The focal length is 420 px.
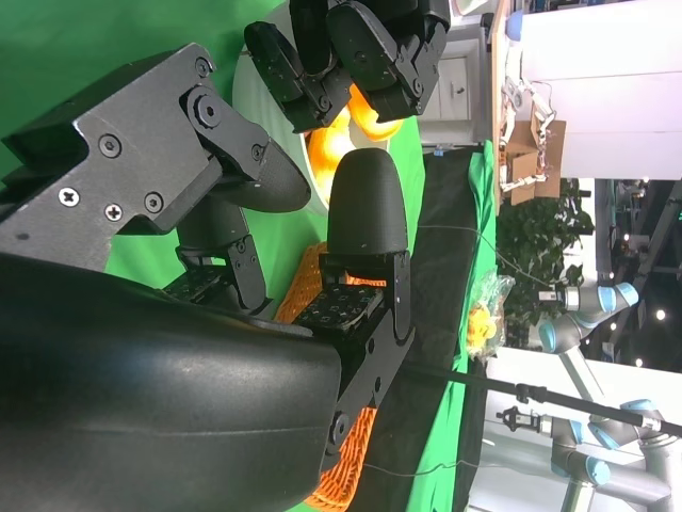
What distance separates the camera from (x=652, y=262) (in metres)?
5.339

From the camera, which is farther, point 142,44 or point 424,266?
point 424,266

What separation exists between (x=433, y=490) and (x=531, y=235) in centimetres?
398.2

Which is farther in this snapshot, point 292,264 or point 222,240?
point 292,264

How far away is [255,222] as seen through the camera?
15.66 inches

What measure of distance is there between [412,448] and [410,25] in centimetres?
87.3

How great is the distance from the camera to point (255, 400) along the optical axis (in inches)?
3.42

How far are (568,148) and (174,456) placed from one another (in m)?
2.902

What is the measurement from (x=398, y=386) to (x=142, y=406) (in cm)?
96.9

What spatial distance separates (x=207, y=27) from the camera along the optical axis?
32.3 centimetres

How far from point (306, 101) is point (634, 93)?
2615 mm

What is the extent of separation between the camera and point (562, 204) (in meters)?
4.331

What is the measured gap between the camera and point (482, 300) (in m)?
1.133

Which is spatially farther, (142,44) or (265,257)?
(265,257)

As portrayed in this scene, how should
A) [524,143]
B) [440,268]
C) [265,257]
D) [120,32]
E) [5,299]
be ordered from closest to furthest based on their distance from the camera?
[5,299]
[120,32]
[265,257]
[440,268]
[524,143]

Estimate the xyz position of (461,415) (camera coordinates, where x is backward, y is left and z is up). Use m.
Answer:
(-1.134, -0.317, -0.441)

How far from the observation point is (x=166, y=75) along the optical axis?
0.105 meters

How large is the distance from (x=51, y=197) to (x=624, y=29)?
8.593 ft

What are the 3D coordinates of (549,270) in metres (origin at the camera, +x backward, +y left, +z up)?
(-4.484, -2.205, -0.169)

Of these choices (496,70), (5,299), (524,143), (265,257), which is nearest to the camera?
(5,299)

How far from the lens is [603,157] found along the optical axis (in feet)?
8.239

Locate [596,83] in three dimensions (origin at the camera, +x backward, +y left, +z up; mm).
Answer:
(-2208, -1345, 922)

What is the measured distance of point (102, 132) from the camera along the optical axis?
0.090 metres
